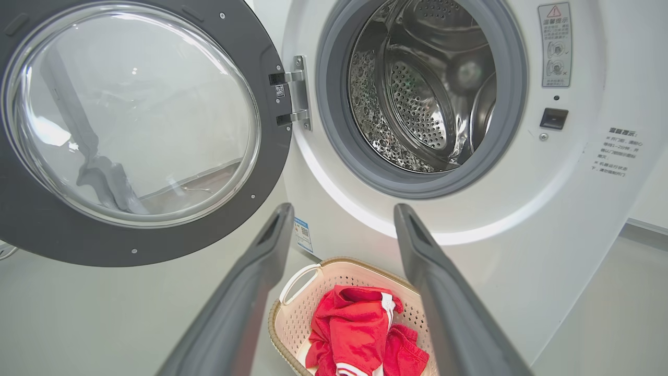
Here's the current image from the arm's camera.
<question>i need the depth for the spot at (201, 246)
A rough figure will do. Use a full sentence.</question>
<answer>Relative to the camera, the spot at (201, 246) sits at a depth of 43 centimetres.</answer>
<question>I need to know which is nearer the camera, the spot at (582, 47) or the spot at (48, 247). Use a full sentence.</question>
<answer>Comparing how far the spot at (582, 47) and the spot at (48, 247) are from the camera, the nearer is the spot at (582, 47).</answer>
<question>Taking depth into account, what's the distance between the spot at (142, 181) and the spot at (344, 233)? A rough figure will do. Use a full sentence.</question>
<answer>As the crow flies, the spot at (142, 181) to the spot at (344, 233) is 37 centimetres.</answer>
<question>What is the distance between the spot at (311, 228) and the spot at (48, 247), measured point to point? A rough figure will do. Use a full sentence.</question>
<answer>From the spot at (311, 228) to the spot at (48, 247) it is 44 centimetres.</answer>
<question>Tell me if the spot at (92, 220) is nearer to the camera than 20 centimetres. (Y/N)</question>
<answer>N.</answer>
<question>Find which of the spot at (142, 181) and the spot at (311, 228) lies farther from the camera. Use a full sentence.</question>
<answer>For the spot at (142, 181) versus the spot at (311, 228), the deeper object is the spot at (311, 228).</answer>
